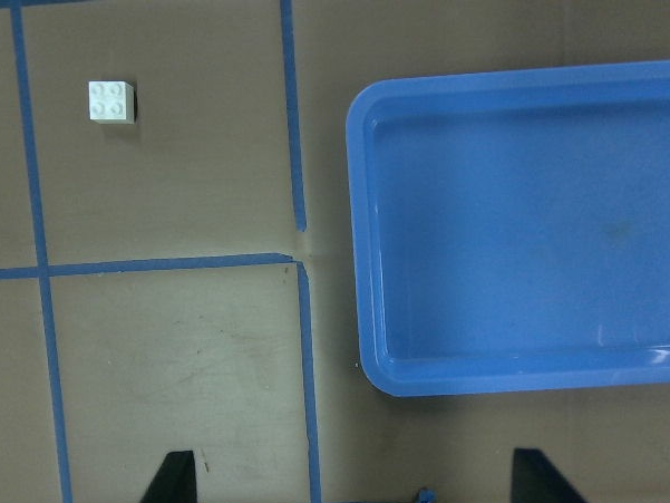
- Given the gripper's current pointing direction, how far ahead of the fingertips is the white block? Answer in a sentence.
- Ignoring sideways offset, the white block is ahead of the fingertips along the tool axis by 295 millimeters.
- The white block is the target. How far do I shift sideways and vertically to align? Answer in a sentence.
- To aim the arm at the white block, jog it 188 millimeters left and 170 millimeters up.
